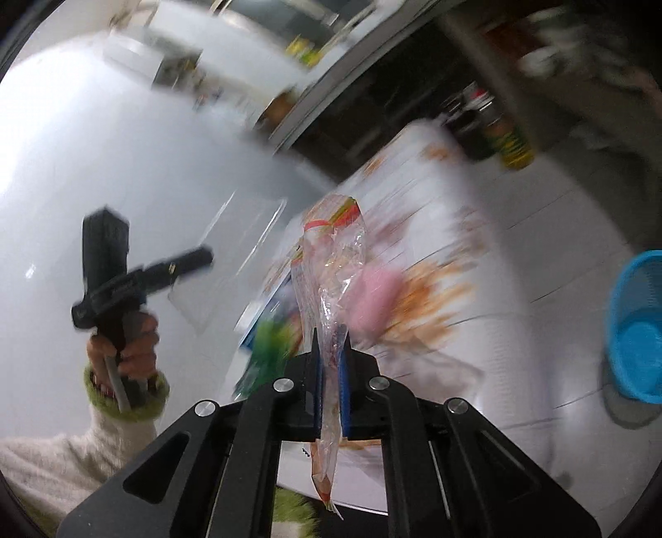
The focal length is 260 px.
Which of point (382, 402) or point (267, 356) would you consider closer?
point (382, 402)

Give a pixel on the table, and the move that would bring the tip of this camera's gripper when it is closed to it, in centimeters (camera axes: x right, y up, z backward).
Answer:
(476,331), offset (11.7, -0.9, -4.5)

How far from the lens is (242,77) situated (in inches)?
48.91

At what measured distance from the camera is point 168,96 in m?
0.82

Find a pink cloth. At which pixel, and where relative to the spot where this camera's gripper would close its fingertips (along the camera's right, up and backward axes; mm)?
[372, 298], offset (53, 7, -175)

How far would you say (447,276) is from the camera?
0.23 meters

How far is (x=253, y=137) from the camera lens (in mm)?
1119

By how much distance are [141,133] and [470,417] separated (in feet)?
3.73

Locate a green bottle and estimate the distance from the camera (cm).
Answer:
(269, 344), 35.0 cm

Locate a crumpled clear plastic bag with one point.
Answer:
(335, 257)

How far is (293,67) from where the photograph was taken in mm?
1229

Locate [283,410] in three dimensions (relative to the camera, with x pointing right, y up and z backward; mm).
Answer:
(-14, -43, -71)

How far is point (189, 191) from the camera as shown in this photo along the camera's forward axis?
0.74 metres

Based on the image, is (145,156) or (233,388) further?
(145,156)

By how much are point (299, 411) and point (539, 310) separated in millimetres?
695

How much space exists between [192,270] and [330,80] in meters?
1.06

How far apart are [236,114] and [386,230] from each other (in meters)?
1.14

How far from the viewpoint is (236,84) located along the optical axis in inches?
48.93

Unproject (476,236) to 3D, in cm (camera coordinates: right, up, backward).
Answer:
(16.2, 4.1, -24.3)

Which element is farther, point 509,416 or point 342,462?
point 342,462

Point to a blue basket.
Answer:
(637, 331)

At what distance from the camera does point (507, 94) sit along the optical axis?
22.41 inches
